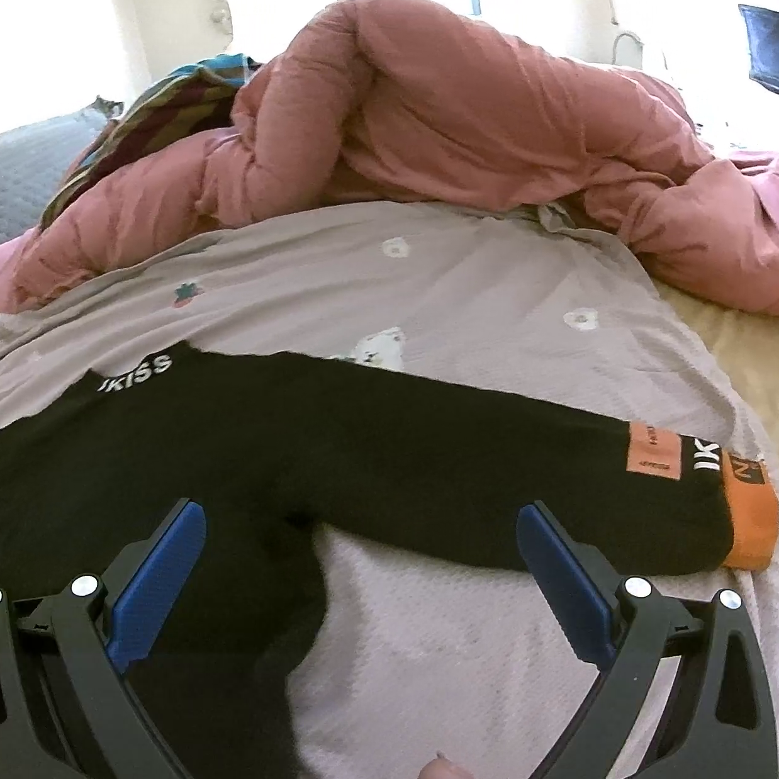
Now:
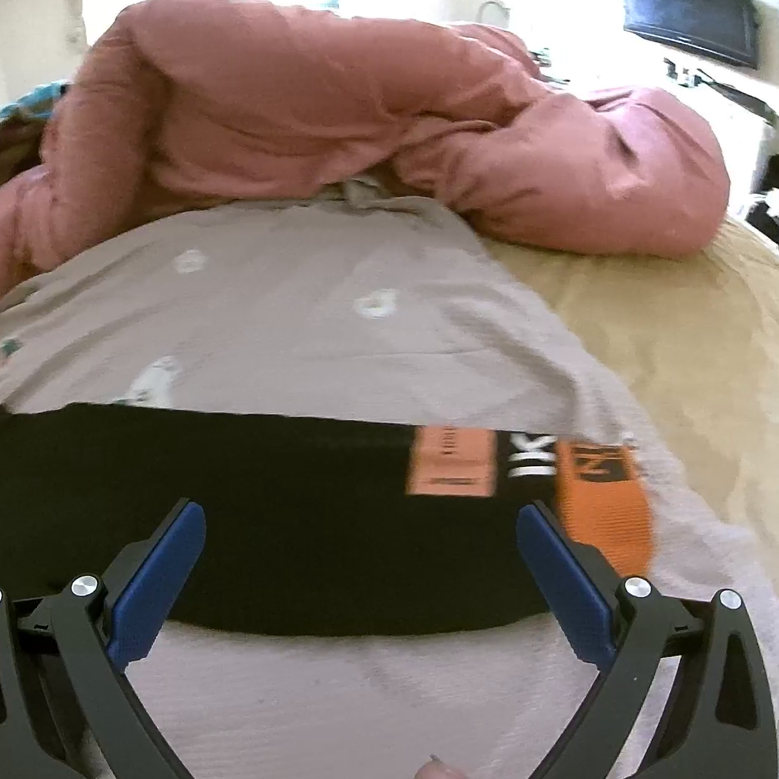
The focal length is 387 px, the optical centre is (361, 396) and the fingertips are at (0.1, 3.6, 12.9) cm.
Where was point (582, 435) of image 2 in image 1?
[734, 449]
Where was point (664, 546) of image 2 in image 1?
out of view
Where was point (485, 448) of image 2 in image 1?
[677, 445]
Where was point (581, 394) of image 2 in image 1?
[735, 418]
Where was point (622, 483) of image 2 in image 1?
[761, 486]
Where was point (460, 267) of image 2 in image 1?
[642, 300]
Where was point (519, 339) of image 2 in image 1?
[696, 368]
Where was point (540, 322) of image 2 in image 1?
[705, 358]
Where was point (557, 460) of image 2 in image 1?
[721, 462]
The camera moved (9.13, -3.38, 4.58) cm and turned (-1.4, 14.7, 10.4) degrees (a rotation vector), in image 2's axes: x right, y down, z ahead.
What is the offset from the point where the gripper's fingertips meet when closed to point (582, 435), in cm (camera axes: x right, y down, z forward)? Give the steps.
Same point in image 1: (734, 449)
Lens distortion: too large to triangulate
Estimated depth ≈ 19.3 cm
Right of the camera ≈ 12.6 cm
Down from the camera ≈ 2.2 cm
Offset = (right, down, depth) - fingertips = (12.6, 2.2, 19.3) - (0.1, 3.6, 12.9) = (12.5, -1.4, 6.4) cm
Between the fingers? no
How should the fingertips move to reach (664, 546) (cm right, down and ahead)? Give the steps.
Same point in image 1: out of view, so can't triangulate
Estimated depth ≈ 14.0 cm
Right of the camera ≈ 15.4 cm
Down from the camera ≈ 7.6 cm
Offset = (right, down, depth) - fingertips = (15.4, 7.6, 14.0) - (0.1, 3.6, 12.9) = (15.3, 4.0, 1.1) cm
Between the fingers? no
